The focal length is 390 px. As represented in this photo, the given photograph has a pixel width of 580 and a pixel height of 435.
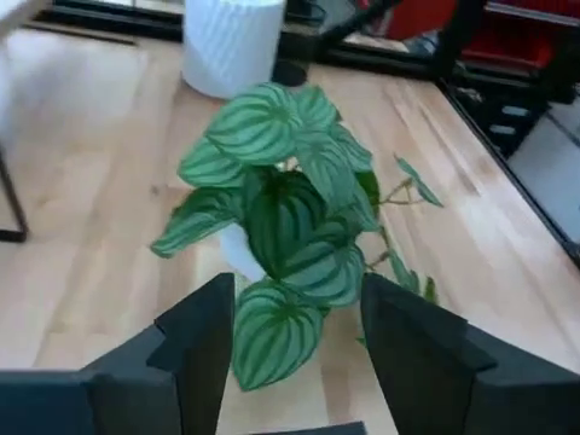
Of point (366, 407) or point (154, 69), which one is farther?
point (154, 69)

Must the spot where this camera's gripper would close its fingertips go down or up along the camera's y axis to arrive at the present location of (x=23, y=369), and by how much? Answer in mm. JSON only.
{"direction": "down", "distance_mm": 73}

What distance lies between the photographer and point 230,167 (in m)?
0.234

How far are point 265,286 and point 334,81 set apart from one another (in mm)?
516

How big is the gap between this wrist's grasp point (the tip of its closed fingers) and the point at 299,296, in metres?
0.111

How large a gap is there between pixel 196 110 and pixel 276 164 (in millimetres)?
277

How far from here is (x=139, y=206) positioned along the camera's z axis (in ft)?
1.123

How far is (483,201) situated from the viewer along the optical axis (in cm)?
47.2

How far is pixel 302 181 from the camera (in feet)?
0.819

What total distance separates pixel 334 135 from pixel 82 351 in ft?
0.703

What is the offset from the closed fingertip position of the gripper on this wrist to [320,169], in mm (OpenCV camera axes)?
(15, -47, 114)

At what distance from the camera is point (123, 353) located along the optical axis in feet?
0.199

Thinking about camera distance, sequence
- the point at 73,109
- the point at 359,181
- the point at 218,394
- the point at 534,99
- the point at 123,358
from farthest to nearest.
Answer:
the point at 534,99 → the point at 73,109 → the point at 359,181 → the point at 218,394 → the point at 123,358

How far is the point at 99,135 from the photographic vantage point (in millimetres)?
401

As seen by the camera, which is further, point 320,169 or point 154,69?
point 154,69

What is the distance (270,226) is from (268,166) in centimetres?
3.8

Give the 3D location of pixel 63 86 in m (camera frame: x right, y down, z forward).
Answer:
(-0.275, -0.159, 0.455)

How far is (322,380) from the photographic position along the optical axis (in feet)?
0.875

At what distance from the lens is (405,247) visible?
38.1 centimetres

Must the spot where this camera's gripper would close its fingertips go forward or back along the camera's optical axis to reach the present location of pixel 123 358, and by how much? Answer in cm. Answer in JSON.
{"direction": "back", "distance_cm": 5.1}

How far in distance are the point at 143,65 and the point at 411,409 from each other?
1.853 feet

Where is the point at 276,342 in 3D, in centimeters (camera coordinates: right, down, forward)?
(-0.8, 6.9, 21.5)

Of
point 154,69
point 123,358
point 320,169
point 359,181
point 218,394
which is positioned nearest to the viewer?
point 123,358

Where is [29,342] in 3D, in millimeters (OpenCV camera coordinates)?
(-168, 81, 238)

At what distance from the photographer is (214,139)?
0.769 feet

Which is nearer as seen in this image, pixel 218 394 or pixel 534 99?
pixel 218 394

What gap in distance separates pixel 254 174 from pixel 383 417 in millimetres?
179
